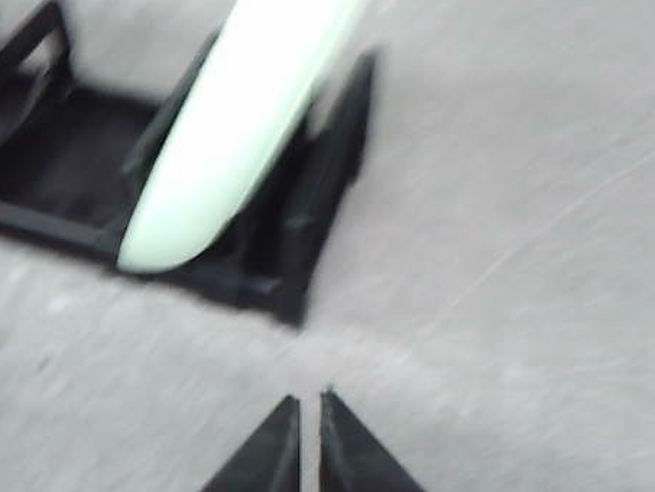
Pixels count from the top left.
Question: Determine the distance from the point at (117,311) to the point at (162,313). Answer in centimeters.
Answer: 2cm.

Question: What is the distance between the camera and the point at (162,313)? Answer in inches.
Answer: 12in.

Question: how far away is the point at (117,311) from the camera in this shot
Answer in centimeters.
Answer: 31cm.

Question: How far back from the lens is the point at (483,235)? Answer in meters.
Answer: 0.35m.

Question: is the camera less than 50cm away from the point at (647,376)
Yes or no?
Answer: Yes.

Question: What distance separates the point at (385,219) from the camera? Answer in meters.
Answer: 0.36m.

